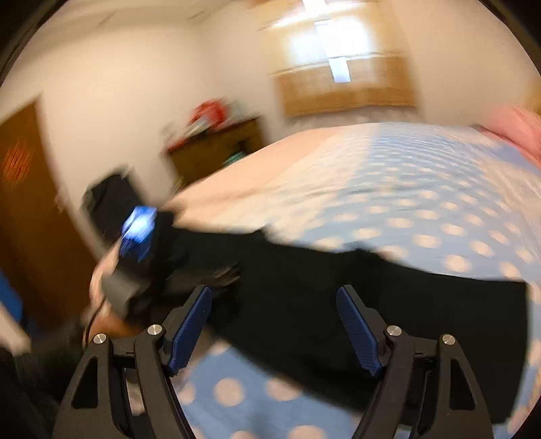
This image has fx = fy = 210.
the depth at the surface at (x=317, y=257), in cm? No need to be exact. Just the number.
25
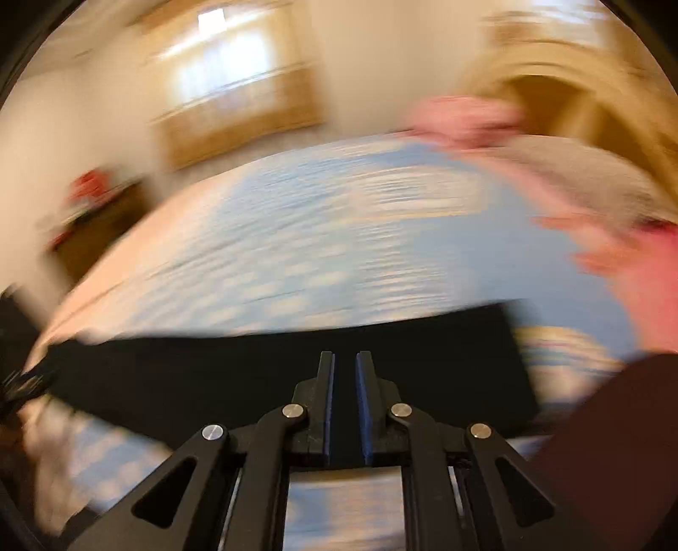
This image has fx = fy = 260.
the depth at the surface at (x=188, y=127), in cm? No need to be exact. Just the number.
164
